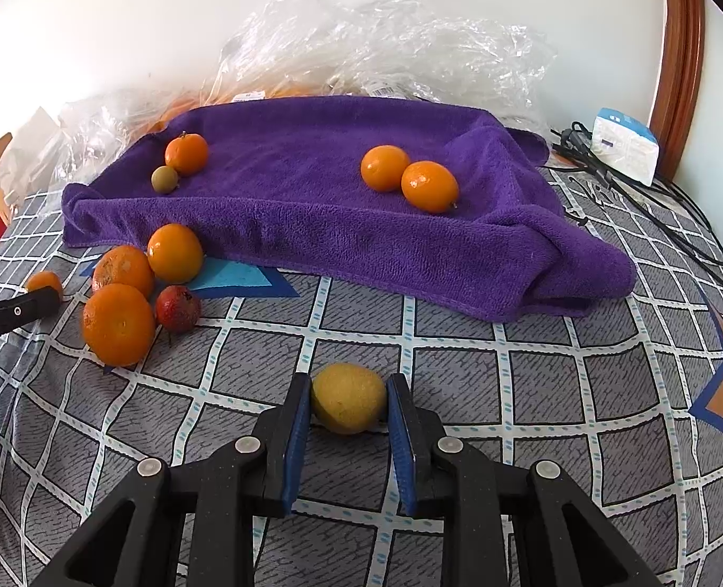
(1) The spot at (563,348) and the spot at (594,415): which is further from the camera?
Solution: The spot at (563,348)
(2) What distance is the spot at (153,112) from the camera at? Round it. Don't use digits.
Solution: Thirty centimetres
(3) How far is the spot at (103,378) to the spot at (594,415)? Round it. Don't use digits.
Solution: Twenty-three centimetres
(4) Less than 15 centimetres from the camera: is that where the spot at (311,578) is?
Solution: Yes
